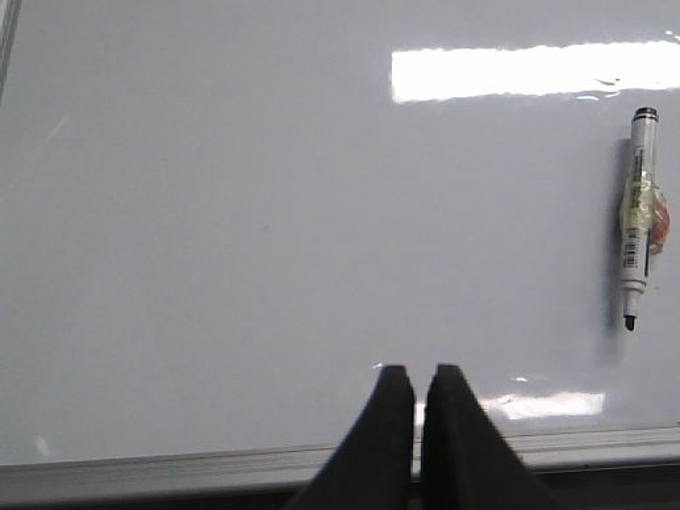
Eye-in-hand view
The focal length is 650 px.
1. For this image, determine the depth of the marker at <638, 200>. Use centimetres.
It's 36.8 centimetres away.
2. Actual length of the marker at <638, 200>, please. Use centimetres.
It measures roughly 13.4 centimetres.
